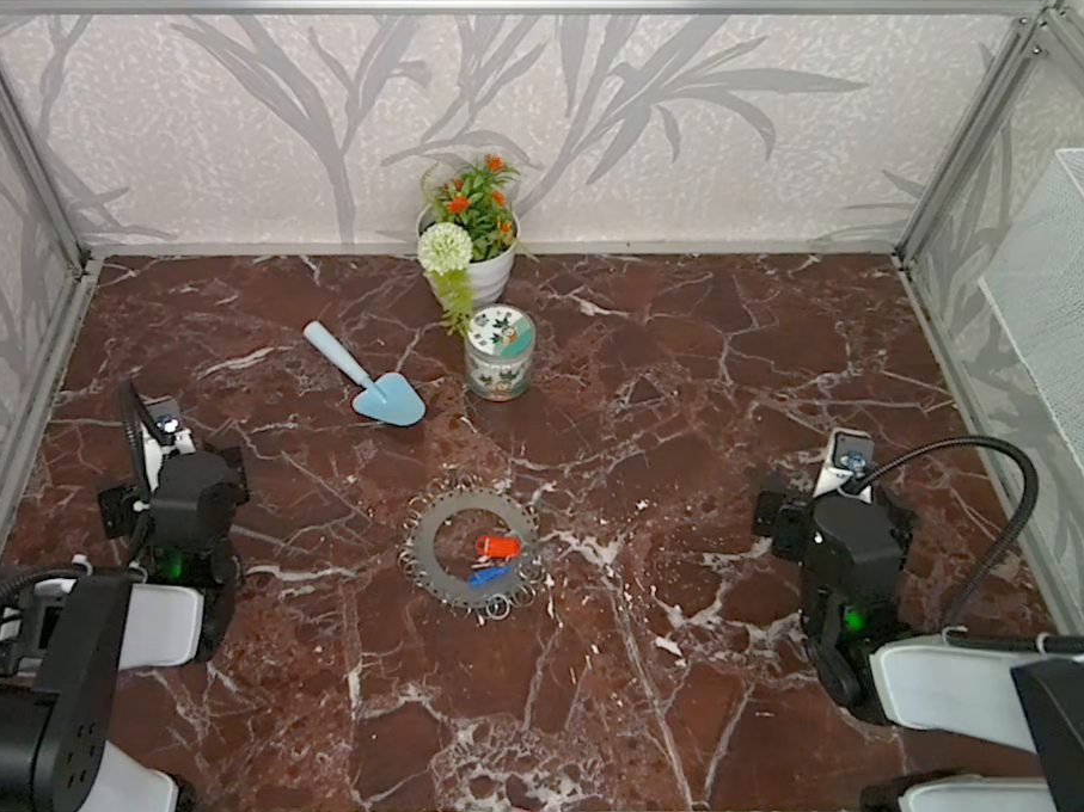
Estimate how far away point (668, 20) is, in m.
1.03
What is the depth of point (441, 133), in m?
1.15
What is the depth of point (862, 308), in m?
1.19
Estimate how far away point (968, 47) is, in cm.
104.8
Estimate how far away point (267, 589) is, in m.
0.93
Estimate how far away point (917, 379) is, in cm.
109.9
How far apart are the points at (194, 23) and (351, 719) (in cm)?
77.6
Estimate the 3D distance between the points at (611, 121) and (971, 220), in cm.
49.7
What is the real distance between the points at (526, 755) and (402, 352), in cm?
49.9
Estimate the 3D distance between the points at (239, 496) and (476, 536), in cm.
25.7
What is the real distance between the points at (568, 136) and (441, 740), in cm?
73.9
